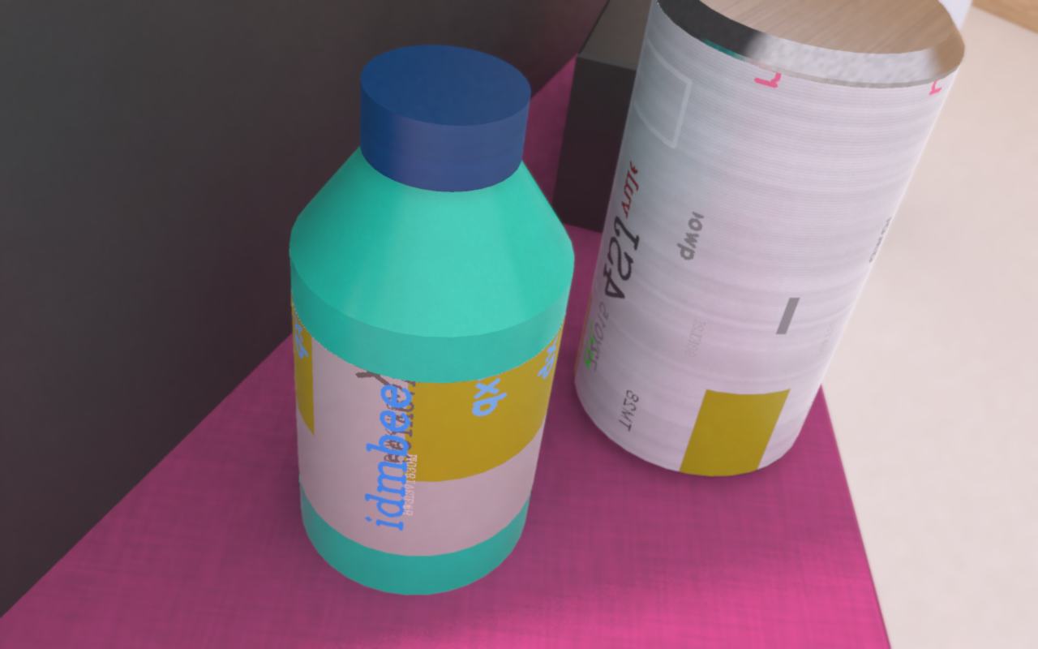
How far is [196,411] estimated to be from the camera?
253 millimetres

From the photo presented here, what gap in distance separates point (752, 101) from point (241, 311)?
0.462 feet

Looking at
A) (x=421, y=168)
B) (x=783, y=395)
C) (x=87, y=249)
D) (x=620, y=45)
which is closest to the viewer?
(x=421, y=168)

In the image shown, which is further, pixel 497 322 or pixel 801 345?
pixel 801 345

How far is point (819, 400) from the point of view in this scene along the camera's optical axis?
292 millimetres

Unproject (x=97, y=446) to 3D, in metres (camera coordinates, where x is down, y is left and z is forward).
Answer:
(0.027, 0.094, 0.219)

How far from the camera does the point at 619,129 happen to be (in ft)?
1.042

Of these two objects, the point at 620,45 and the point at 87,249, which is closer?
the point at 87,249

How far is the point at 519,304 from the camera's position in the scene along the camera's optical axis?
17.9cm

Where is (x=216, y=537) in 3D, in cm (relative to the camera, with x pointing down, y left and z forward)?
(5.0, 7.1, 23.1)

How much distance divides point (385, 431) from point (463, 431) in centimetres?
1.5

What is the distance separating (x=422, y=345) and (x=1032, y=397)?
1722 millimetres

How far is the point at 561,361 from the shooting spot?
29.2 centimetres

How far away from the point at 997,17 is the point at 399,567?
3320 mm

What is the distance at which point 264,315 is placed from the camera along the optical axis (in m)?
0.269

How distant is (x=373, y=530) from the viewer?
211 millimetres

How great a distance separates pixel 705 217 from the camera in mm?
210
